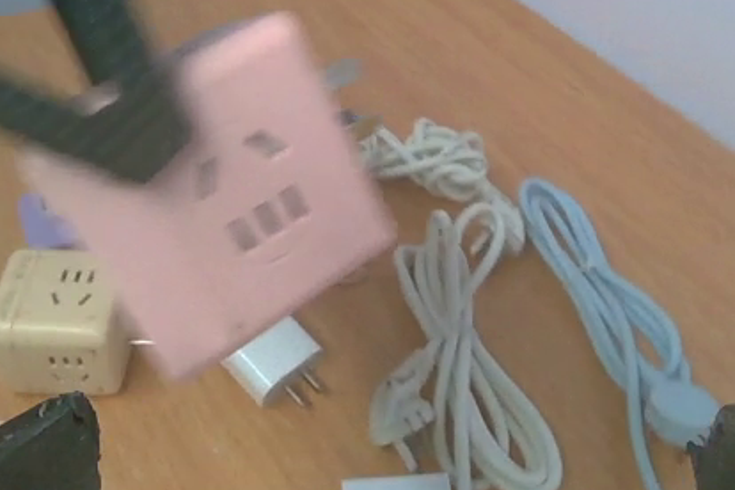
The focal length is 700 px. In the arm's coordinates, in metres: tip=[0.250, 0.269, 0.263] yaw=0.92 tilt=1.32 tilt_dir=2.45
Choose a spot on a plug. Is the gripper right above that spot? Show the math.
Plug: at (52, 334)
Spot straight below the gripper: below the image
Offset right in the image ≈ -0.130 m
Offset up in the image ≈ 0.151 m
Image right, in the arm's axes = (cos(yaw), sin(yaw)) = (cos(0.92), sin(0.92)) = (0.606, 0.796)
Image up, in the arm's axes = (-sin(yaw), cos(yaw)) = (-0.796, 0.606)
Move = offset right × image right + offset up × image up = -0.130 × (0.606, 0.796) + 0.151 × (-0.796, 0.606) = (-0.199, -0.012) m
Target = tip + move = (0.250, 0.269) + (-0.199, -0.012) = (0.051, 0.257) m
Distance to move = √((-0.199)² + (-0.012)²) = 0.199 m
Lined up (within 0.02 m)? 0.199 ≥ 0.02, so no
